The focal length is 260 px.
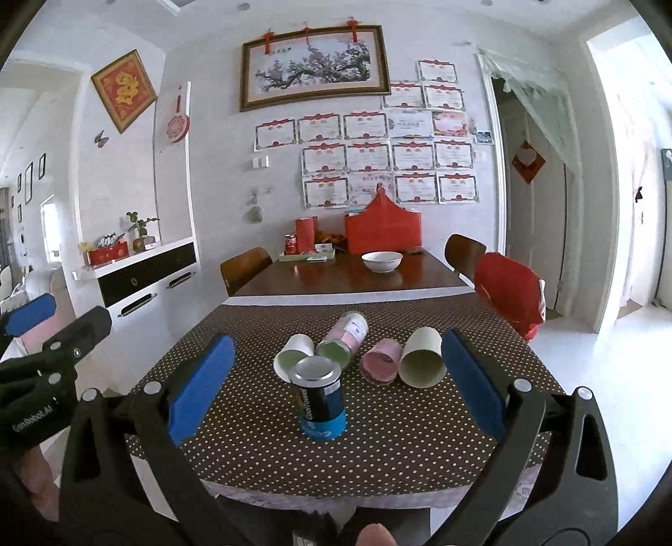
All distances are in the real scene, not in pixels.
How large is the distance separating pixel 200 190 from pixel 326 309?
141.1cm

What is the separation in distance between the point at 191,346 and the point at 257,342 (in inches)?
6.80

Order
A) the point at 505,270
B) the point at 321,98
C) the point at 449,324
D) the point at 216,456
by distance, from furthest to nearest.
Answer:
the point at 321,98 > the point at 505,270 > the point at 449,324 > the point at 216,456

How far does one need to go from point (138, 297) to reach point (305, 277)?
3.086 ft

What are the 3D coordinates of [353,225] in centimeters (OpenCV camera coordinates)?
(8.5, -18.2, 137.6)

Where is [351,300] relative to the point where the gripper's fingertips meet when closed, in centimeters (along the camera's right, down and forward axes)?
(4.1, 8.7, 65.3)

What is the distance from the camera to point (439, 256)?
157.7cm

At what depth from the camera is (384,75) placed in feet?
4.312

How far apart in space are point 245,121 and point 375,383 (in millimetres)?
1679

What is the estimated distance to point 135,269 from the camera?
1072 mm

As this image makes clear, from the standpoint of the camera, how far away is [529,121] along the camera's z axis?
1639 millimetres

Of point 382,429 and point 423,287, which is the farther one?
point 423,287

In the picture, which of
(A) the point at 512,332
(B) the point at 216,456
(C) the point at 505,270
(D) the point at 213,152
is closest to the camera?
(B) the point at 216,456

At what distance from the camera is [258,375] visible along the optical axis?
1.465 ft

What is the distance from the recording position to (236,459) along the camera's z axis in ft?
0.823

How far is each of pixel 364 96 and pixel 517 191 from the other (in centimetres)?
177.6

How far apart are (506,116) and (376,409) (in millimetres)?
2790

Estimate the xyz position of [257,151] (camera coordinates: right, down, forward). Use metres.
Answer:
(-0.514, -0.690, 1.506)

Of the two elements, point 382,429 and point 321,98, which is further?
point 321,98

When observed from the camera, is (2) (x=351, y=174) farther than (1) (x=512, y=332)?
Yes

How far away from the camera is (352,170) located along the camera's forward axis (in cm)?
150.0

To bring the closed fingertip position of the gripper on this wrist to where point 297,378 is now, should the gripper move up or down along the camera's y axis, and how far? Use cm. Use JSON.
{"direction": "down", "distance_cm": 10.5}

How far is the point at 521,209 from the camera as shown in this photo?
2.056 m

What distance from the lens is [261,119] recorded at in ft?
4.760

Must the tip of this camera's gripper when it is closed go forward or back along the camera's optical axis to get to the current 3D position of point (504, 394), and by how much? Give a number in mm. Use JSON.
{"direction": "back", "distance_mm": 67}

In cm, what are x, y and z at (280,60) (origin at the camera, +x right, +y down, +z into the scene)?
(-38.5, -132.9, 132.6)

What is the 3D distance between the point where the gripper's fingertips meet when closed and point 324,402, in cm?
19.9
